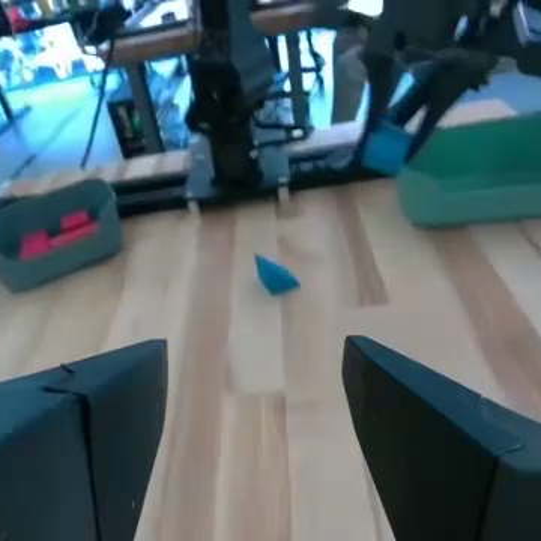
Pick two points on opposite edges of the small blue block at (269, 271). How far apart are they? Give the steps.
Physical size ≈ 4.0 cm
Endpoints: (256, 258), (288, 290)
Size in pixels = sqrt((288 - 256)^2 + (290 - 258)^2) = 45 px
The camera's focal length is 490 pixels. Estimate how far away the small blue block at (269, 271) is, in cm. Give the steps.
Depth = focal length * physical size / size in pixels = 490 * 4.0 / 45 = 43.6 cm
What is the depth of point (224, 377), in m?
0.365
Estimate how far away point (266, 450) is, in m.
0.308
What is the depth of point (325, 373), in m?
0.348
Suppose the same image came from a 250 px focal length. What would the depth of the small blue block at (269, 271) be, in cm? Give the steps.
Depth = focal length * physical size / size in pixels = 250 * 4.0 / 45 = 22.2 cm
